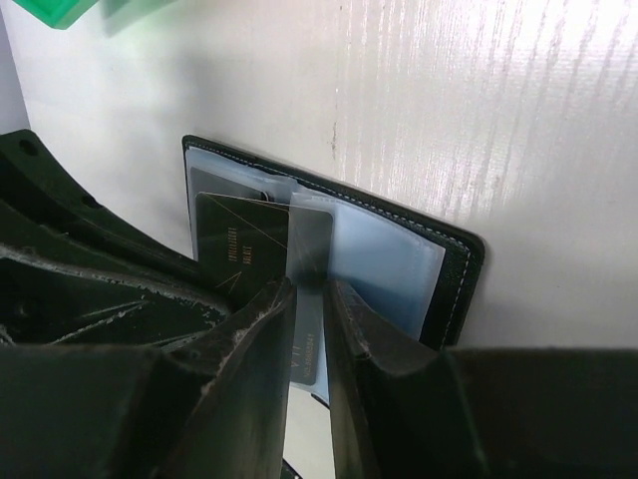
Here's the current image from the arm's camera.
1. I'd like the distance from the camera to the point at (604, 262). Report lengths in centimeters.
About 8.7 cm.
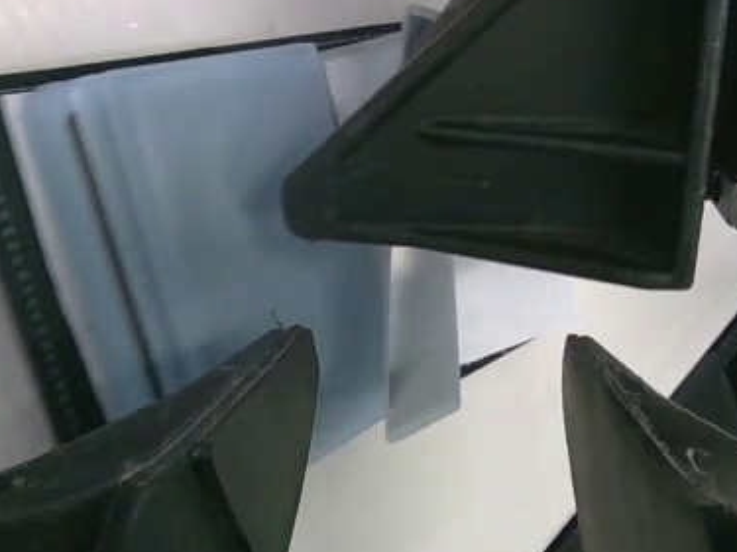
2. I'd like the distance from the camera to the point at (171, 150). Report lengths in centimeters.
About 16.7 cm.
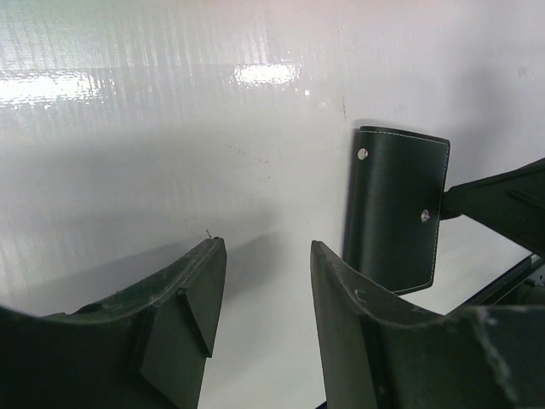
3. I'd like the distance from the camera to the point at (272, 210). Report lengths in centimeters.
About 17.9 cm.
